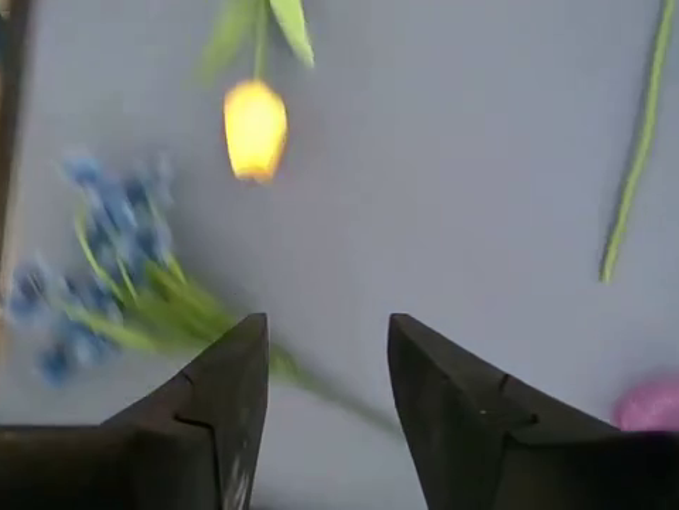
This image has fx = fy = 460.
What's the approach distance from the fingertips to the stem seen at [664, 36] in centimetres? ~18 cm
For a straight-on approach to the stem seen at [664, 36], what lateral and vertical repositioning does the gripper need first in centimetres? 20 cm to the right / 8 cm up
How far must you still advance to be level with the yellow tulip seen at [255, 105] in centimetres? ~16 cm
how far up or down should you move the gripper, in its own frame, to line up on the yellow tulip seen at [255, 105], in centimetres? 5 cm up
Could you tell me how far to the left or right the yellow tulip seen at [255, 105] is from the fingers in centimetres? 3 cm to the left
